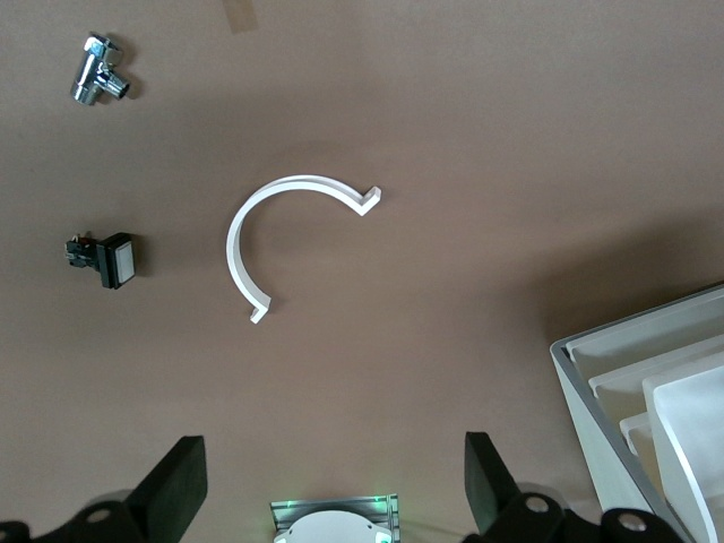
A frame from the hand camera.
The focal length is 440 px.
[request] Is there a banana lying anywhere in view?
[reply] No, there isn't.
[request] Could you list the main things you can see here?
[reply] Chrome fitting, small black part, white curved piece, nested white trays, black gripper fingers, white-and-green device
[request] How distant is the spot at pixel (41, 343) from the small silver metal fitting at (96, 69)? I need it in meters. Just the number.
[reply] 0.330
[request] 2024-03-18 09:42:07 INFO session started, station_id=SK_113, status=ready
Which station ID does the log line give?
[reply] SK_113
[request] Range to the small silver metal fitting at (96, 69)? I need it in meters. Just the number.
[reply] 0.365
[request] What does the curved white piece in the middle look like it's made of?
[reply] It looks like it's made of white plastic.
